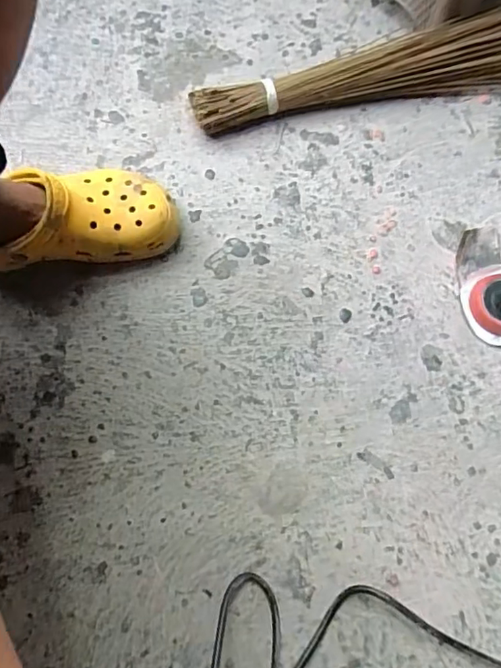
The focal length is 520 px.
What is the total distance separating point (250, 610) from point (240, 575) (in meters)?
0.032

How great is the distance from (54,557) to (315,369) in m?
0.315

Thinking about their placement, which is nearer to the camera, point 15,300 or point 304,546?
point 304,546

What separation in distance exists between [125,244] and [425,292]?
34.4 cm

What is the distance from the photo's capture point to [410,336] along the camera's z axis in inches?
23.08

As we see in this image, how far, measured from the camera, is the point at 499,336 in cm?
58.0

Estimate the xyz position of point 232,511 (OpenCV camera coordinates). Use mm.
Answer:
(-17, 173, 532)

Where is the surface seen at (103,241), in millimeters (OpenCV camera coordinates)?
(-158, -101, 562)

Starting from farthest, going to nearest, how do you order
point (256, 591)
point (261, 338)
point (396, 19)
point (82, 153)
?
point (396, 19) → point (82, 153) → point (261, 338) → point (256, 591)

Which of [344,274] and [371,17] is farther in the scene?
[371,17]

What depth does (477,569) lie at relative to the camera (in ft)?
1.699

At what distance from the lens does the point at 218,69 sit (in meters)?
0.699

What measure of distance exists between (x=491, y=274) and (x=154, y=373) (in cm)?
39.9

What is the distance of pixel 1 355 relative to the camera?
575 millimetres

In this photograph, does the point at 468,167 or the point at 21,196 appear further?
the point at 468,167

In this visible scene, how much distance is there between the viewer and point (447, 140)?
66.6cm

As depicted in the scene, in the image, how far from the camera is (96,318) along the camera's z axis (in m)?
0.586

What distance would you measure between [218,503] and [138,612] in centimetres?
11.8

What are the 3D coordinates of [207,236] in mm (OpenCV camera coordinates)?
(-51, -117, 614)

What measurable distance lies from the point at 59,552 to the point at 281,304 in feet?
1.093

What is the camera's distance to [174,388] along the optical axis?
0.566 metres

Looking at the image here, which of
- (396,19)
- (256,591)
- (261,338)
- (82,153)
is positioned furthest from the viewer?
(396,19)

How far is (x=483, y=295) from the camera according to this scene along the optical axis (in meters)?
0.590
